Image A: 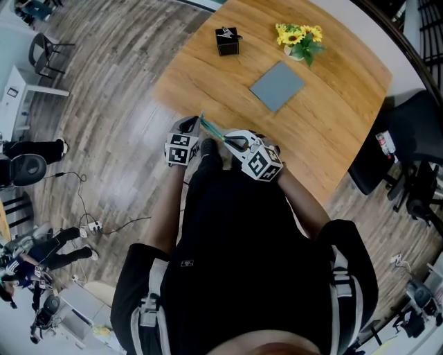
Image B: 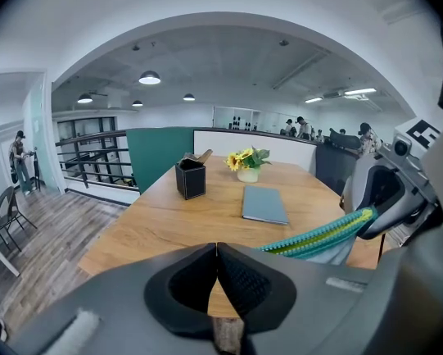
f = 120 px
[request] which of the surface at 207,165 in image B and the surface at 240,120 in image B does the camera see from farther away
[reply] The surface at 240,120 in image B is deeper.
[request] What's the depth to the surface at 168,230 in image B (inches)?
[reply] Somewhere near 12.0 inches.
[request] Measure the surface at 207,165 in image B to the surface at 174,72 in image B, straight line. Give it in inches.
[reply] Straight line: 188.8 inches.
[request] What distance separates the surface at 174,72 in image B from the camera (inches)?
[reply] Close to 136.0 inches.
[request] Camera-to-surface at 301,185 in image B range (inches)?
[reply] I'd estimate 24.8 inches.
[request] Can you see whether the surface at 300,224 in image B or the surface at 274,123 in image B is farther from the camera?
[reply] That would be the surface at 274,123 in image B.
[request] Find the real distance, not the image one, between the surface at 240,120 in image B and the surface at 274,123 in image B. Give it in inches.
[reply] Looks like 59.6 inches.
